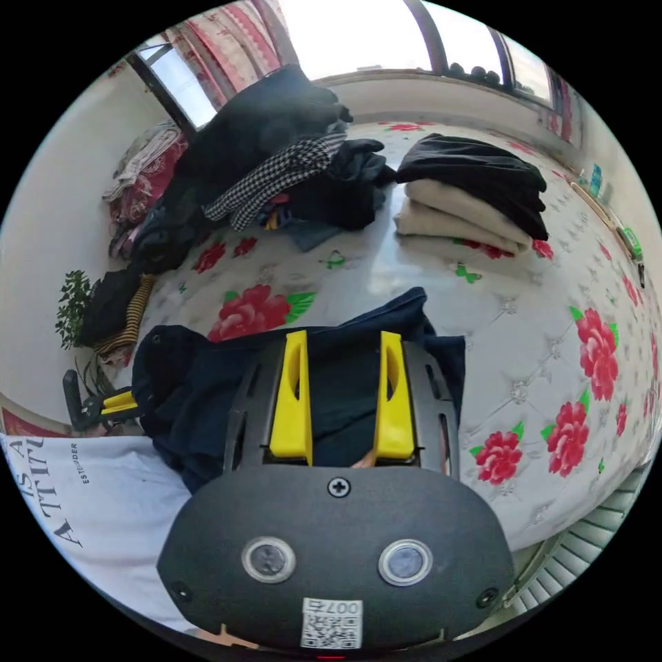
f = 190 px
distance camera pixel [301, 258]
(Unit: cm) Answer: 40.0cm
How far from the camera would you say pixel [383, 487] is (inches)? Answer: 1.7in
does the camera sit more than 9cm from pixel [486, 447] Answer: yes
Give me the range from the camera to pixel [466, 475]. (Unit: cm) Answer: 18.8cm
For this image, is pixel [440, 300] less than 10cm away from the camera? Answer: no
